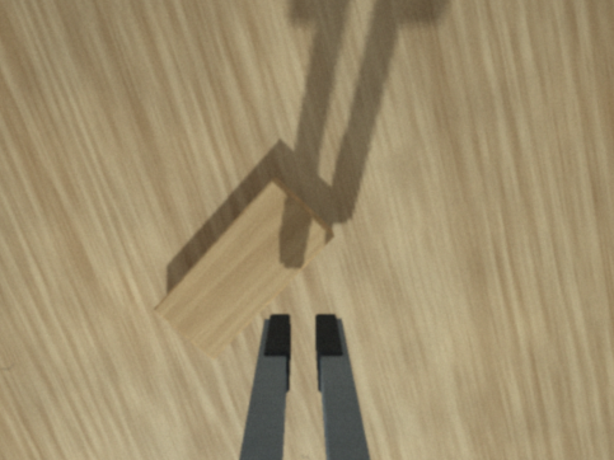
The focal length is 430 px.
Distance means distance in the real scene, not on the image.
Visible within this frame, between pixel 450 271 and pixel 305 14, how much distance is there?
4.32 inches

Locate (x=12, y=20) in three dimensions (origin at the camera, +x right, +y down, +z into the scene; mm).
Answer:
(-107, -75, 156)

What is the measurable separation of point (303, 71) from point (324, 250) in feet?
0.220

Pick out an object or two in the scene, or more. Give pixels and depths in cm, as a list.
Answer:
- block (245, 268): 15.5 cm

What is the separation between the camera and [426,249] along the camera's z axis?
0.169m

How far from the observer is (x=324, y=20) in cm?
15.5

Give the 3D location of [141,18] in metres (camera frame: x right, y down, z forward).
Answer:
(-0.059, -0.075, 0.155)

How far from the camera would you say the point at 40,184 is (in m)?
0.166

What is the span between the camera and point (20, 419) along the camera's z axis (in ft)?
0.608

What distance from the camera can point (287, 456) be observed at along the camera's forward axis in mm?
187

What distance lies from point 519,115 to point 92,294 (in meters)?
0.180

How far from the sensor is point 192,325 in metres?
0.159

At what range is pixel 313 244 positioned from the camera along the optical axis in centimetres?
15.3

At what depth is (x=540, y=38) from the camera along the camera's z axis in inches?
6.10
